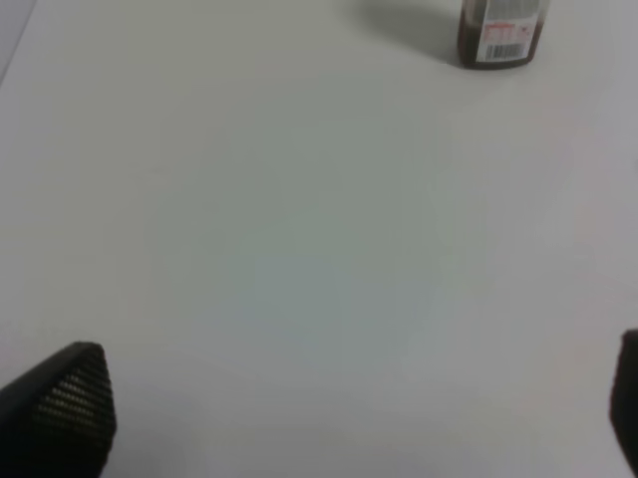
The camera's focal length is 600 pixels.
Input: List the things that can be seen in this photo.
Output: A pale flat surface, the lower part of a dark brown container with a barcode label, and two dark gripper fingers are in view.
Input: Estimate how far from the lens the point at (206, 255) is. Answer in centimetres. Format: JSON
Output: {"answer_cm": 41.0}
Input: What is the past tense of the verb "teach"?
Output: Taught
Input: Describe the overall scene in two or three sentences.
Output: A gripper's camera looks at a smooth, pale surface that is almost entirely bare. A dark brown container with a barcode on its label is cut off by the top edge, to the right of centre, and casts a soft shadow to its left. The dark fingers of the gripper show at the lower left and right.
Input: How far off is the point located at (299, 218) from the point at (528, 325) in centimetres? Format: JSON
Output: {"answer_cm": 16.6}
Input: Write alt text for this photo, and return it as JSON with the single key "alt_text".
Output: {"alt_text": "A mostly empty pale surface with a partly visible dark brown labelled container at the top and black gripper fingers at the lower corners."}
